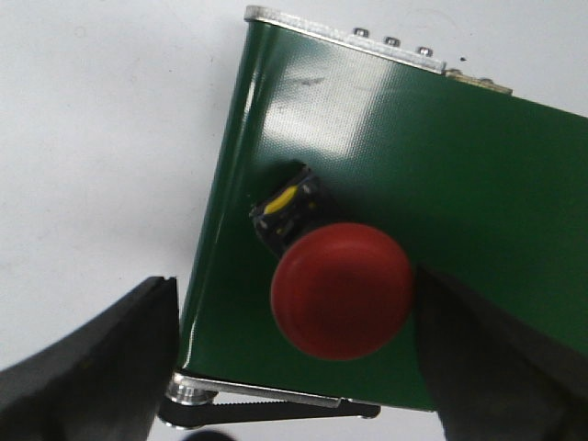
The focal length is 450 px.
Does the width of the red button at <342, 284> exceed 9 cm? (yes/no)
=> No
